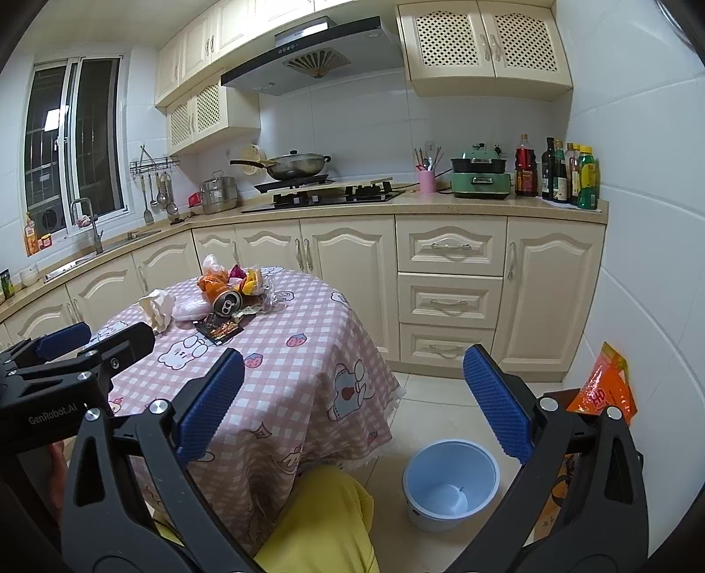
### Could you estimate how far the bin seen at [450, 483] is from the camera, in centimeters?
In camera coordinates, the bin seen at [450, 483] has a depth of 63.3 centimeters.

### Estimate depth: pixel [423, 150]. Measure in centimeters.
Relative to the camera, pixel [423, 150] sits at a depth of 131.1 centimeters.

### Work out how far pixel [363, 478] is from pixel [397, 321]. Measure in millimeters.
Going straight from pixel [363, 478] to pixel [397, 321] covers 644 millimeters.

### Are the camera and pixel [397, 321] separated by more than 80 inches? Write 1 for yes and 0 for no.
0

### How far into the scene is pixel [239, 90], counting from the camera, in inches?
The distance between the lens and pixel [239, 90] is 53.7 inches.

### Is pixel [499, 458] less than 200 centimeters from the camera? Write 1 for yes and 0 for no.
1

